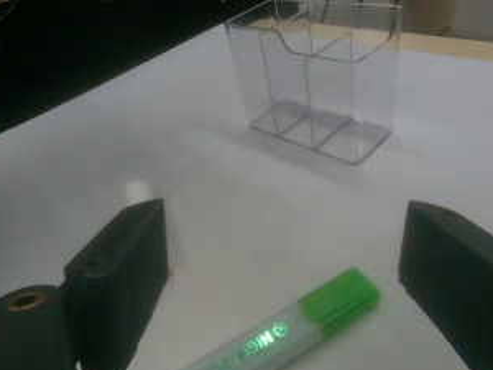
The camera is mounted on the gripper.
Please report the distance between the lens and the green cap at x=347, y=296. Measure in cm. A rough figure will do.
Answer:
Close to 19 centimeters.
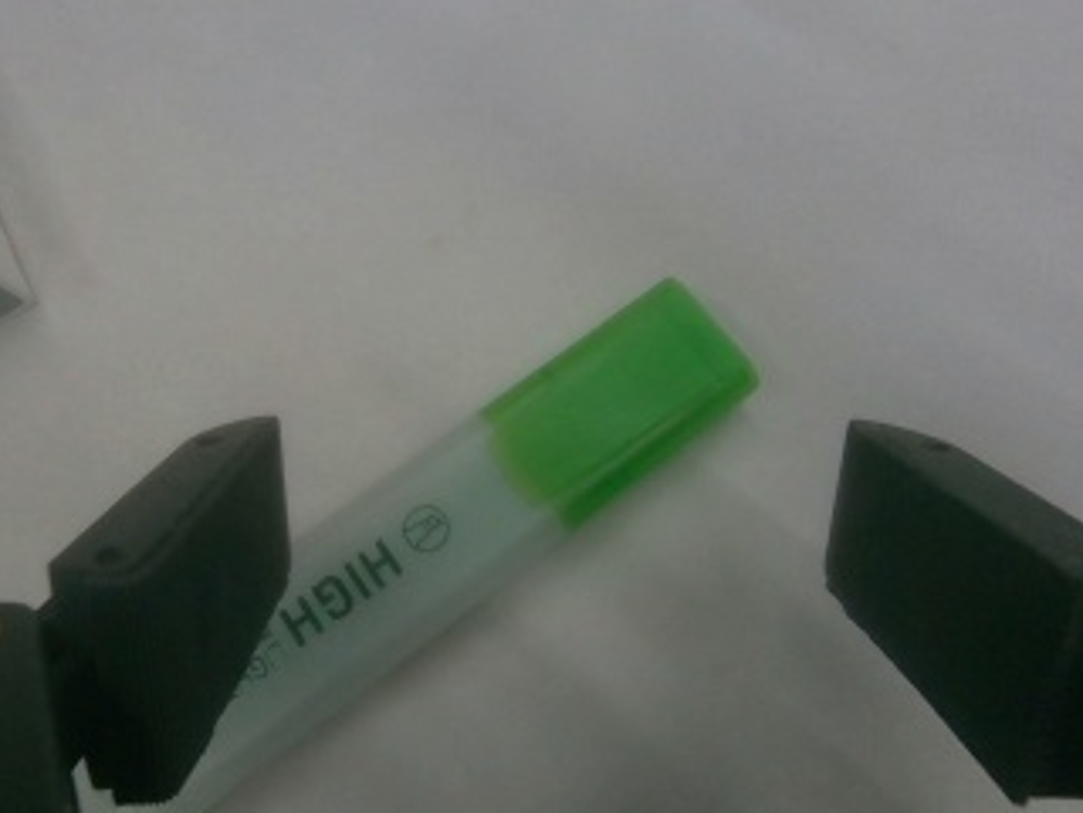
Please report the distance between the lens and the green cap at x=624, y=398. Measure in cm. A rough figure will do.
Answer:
Close to 11 centimeters.
